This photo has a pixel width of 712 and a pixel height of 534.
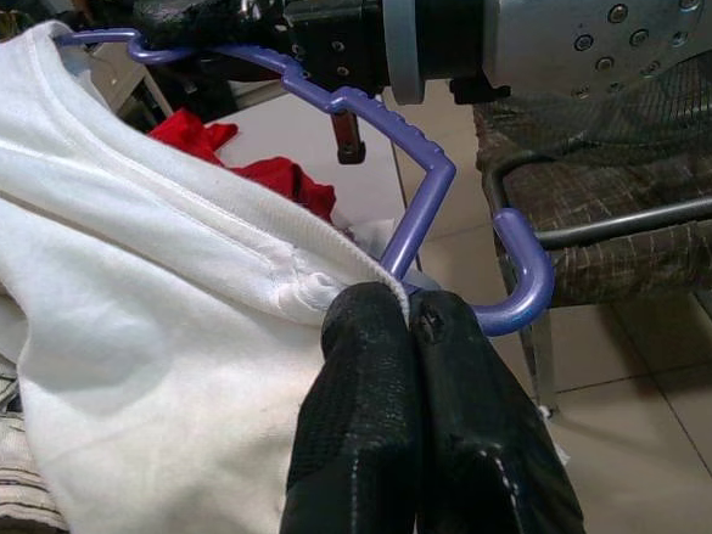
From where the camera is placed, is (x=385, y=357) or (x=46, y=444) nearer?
(x=385, y=357)

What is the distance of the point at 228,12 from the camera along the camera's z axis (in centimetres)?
18.4

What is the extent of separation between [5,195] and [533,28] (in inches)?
6.64

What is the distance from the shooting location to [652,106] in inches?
25.50

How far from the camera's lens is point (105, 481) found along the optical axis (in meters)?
0.129

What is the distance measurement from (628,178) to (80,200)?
0.711 m

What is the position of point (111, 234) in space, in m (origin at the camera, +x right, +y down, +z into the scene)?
(-0.061, -0.008, 0.123)

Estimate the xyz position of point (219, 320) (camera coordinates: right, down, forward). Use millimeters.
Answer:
(-32, 13, 116)

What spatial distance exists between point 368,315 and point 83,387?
0.102 m

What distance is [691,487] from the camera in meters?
0.773

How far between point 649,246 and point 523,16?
0.577m

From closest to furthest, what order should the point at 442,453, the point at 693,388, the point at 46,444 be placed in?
the point at 442,453 < the point at 46,444 < the point at 693,388

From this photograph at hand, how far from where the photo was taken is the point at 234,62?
0.198 metres

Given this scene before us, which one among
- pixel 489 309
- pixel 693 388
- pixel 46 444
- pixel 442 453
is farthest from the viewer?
pixel 693 388

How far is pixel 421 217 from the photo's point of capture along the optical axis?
0.107 meters

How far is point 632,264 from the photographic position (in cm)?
64.3

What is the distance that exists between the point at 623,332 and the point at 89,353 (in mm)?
973

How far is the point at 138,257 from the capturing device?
0.122 metres

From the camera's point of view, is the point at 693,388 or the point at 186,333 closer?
the point at 186,333

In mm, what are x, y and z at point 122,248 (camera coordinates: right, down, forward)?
(-58, -5, 124)

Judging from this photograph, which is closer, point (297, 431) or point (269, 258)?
point (297, 431)

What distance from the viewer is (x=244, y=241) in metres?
0.108
